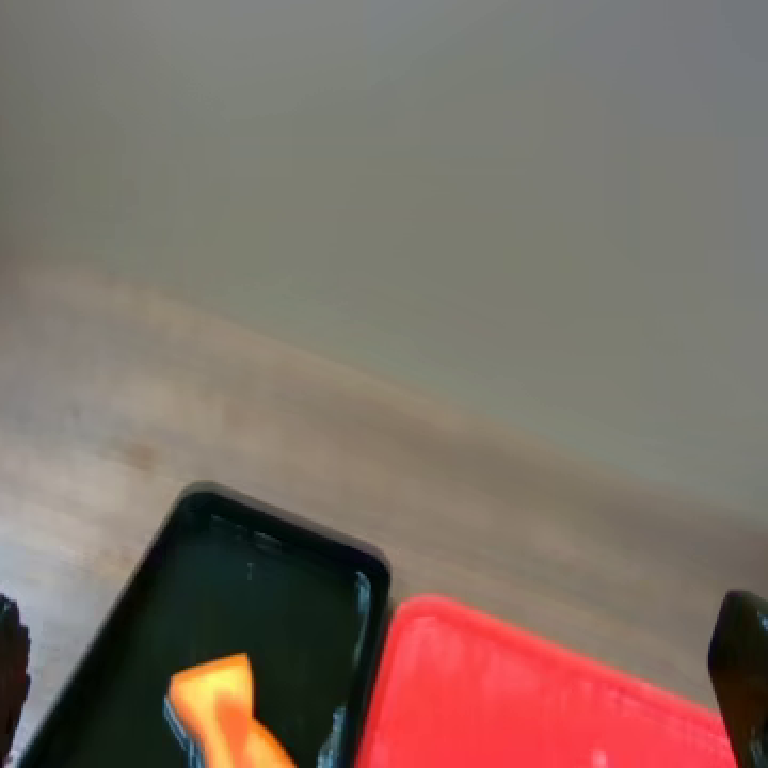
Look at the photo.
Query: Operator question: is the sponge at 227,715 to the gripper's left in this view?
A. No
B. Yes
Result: B. Yes
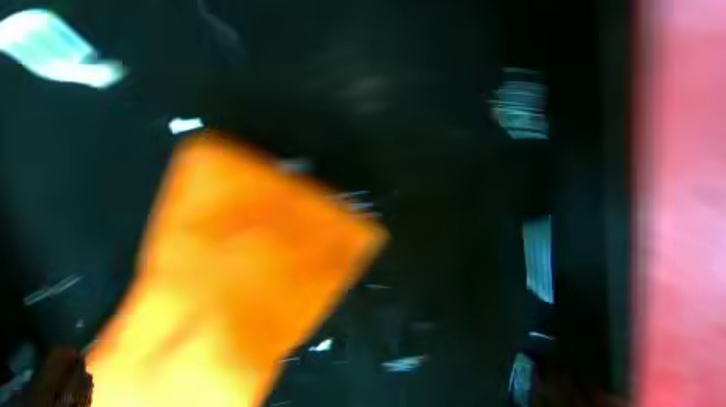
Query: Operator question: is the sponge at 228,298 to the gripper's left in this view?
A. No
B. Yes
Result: B. Yes
